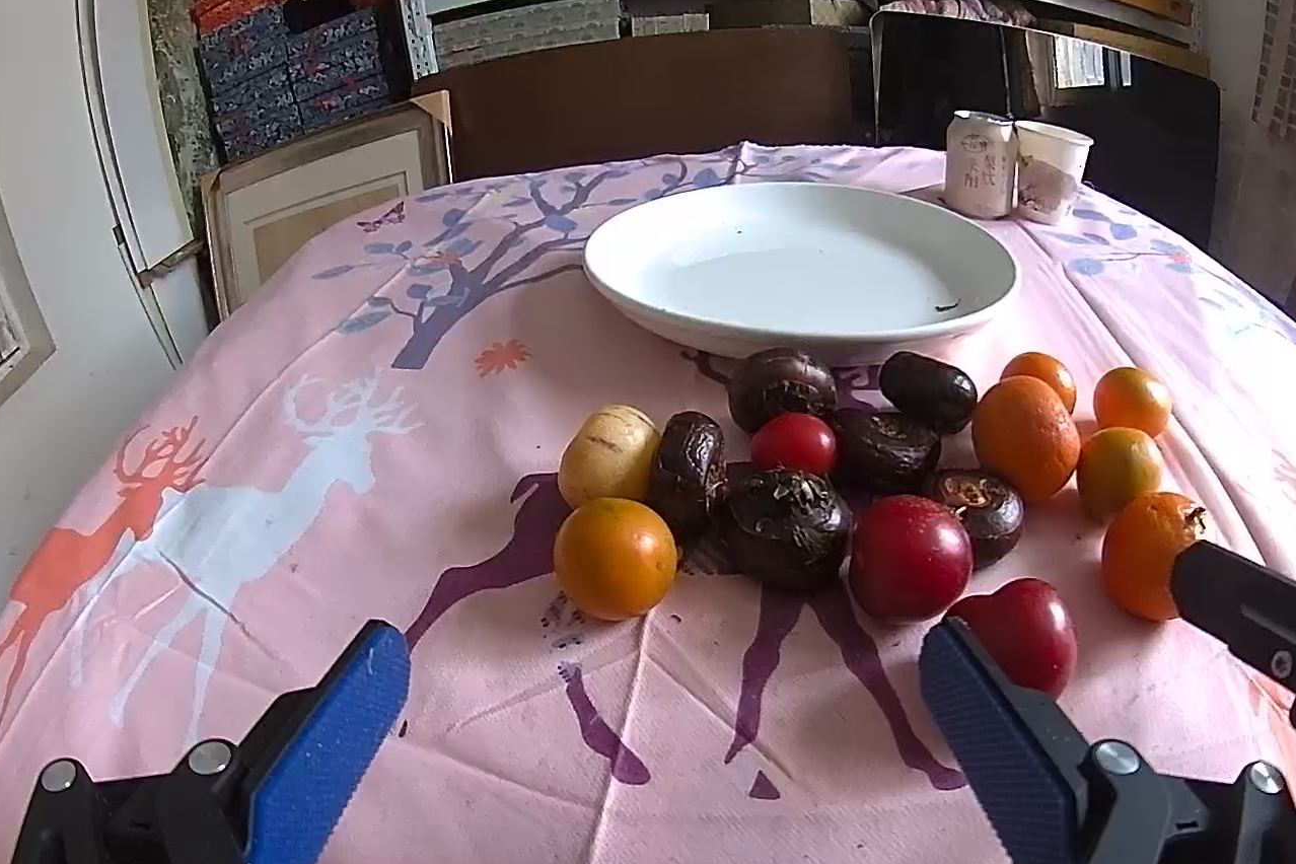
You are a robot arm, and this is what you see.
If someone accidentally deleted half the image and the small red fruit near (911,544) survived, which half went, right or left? left
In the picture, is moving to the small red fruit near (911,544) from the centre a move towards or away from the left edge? away from
